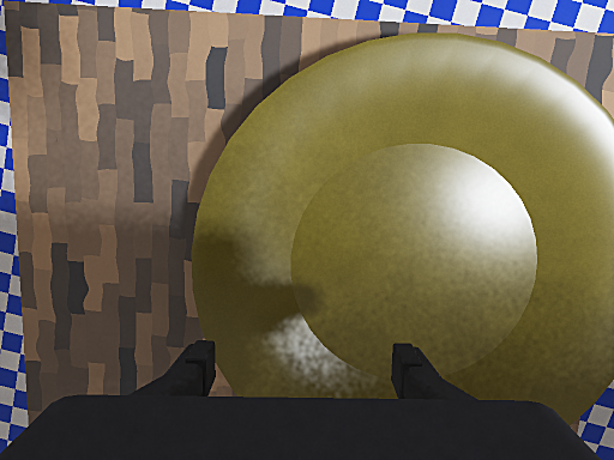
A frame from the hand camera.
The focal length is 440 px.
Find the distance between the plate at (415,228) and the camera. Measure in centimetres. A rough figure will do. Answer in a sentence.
The plate at (415,228) sits about 21 centimetres away.
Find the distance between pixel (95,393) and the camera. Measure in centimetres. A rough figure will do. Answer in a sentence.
Pixel (95,393) sits about 24 centimetres away.
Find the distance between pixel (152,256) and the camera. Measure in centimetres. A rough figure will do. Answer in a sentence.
Pixel (152,256) sits about 22 centimetres away.
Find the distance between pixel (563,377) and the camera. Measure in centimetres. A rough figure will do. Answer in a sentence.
Pixel (563,377) sits about 21 centimetres away.
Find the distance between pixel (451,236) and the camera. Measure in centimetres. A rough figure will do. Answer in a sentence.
Pixel (451,236) sits about 21 centimetres away.
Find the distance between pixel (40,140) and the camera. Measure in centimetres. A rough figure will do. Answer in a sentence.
Pixel (40,140) sits about 21 centimetres away.
